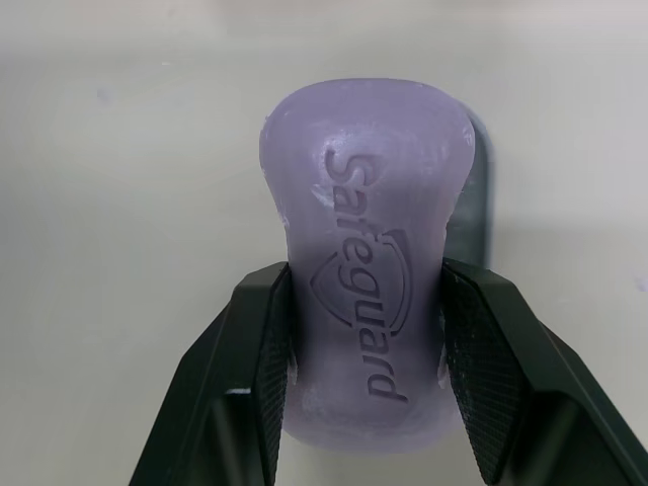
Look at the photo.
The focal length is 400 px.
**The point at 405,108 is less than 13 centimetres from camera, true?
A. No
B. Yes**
B. Yes

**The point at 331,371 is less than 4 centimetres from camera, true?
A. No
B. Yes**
A. No

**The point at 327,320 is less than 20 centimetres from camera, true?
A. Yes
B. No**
A. Yes

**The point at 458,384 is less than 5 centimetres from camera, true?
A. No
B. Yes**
A. No

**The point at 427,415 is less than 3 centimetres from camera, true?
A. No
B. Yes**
A. No

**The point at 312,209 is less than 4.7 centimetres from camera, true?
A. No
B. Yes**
A. No

